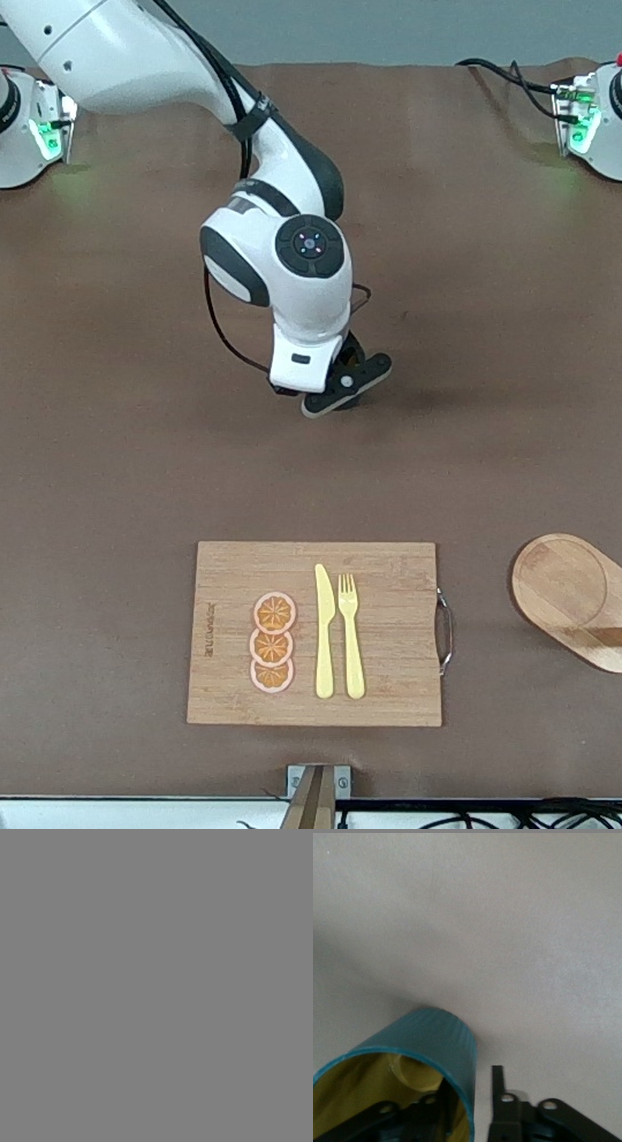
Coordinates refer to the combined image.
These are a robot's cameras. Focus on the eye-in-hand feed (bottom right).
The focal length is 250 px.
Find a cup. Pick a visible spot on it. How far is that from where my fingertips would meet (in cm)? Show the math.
Where the fingertips would meet: at (474, 1079), depth ≈ 16.4 cm
Cup: at (422, 1039), depth ≈ 13.7 cm
Ahead = object depth - fingertip depth = 13.7 - 16.4 = -2.7 cm
Right of the fingertips ≈ -2.7 cm
Down from the fingertips ≈ -3.2 cm
Total distance = sqrt(ahead^2 + right^2 + down^2) = sqrt((-2.7)^2 + (-2.7)^2 + (-3.2)^2) = 5.0 cm
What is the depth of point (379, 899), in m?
0.191
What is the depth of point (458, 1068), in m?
0.134
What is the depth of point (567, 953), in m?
0.203
